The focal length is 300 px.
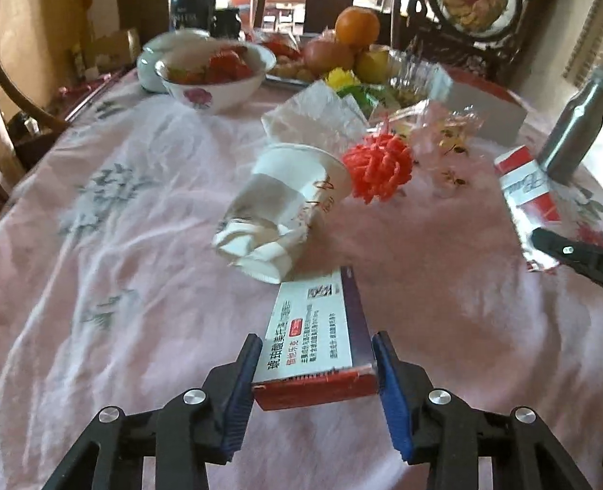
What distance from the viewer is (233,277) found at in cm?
20.0

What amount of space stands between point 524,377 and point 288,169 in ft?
0.760

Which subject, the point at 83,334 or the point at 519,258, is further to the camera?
the point at 519,258

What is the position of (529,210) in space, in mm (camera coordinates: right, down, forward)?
(190, -33, 194)

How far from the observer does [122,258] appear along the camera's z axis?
0.656 ft

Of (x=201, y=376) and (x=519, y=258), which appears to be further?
(x=519, y=258)

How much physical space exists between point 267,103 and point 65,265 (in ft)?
0.995

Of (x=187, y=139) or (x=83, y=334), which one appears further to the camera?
(x=187, y=139)

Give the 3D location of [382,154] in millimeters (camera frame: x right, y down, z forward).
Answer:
(57, -65, 200)

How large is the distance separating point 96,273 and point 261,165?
6.01 inches

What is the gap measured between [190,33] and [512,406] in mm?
601

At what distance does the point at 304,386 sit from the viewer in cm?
8.6

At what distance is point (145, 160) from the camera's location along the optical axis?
0.903 ft

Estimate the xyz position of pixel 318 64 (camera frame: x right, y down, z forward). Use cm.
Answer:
(2.2, -27.3, 38.9)

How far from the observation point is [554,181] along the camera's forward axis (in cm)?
34.1

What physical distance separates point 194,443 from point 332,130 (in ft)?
0.912

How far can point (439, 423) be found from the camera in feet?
0.199

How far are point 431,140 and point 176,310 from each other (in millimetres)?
233

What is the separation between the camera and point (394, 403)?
75 mm

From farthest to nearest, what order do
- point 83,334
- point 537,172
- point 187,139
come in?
1. point 187,139
2. point 537,172
3. point 83,334

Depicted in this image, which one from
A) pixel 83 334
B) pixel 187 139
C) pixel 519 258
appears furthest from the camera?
pixel 187 139

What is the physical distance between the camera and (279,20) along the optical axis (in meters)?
3.155

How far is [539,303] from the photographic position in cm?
20.0
